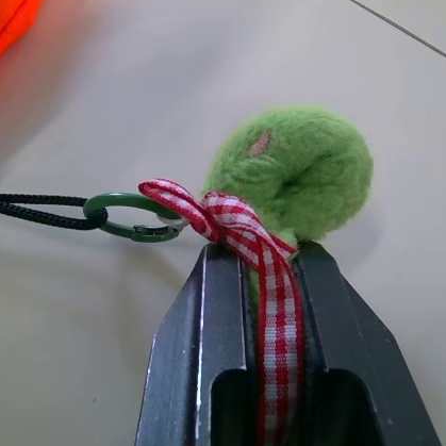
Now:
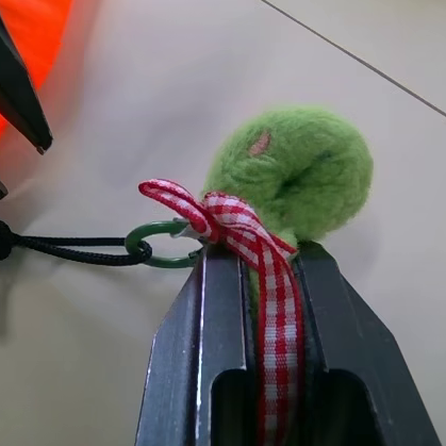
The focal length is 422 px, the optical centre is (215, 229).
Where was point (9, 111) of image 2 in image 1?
moved
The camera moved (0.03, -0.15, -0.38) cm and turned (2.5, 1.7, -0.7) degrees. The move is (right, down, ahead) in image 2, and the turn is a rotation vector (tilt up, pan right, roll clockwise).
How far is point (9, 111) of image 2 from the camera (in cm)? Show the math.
Match in image 1: it moved, so can't triangulate
Depth by eye ≈ 10.3 cm
